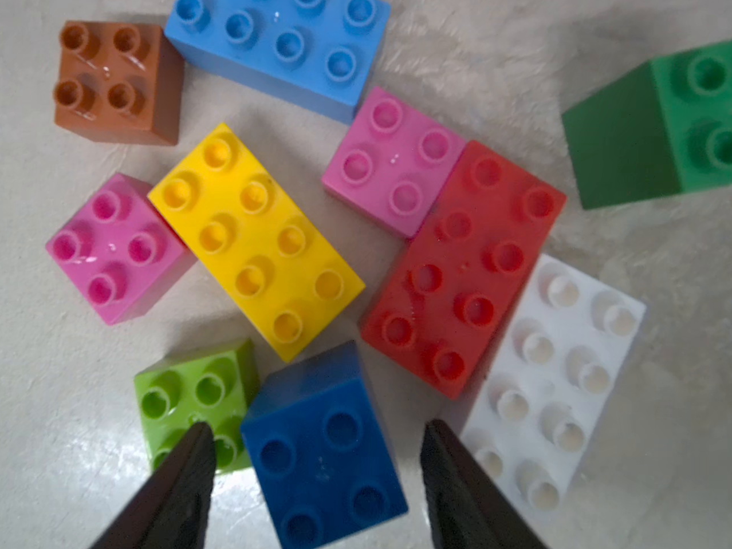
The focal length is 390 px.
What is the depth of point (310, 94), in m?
0.12
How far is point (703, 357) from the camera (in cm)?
12.7
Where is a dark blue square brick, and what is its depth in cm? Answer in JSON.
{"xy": [321, 454], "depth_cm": 9.1}
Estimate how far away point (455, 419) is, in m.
0.12
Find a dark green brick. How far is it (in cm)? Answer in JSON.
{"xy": [690, 121], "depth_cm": 9.1}
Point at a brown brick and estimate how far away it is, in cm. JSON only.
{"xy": [117, 79], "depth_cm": 11.7}
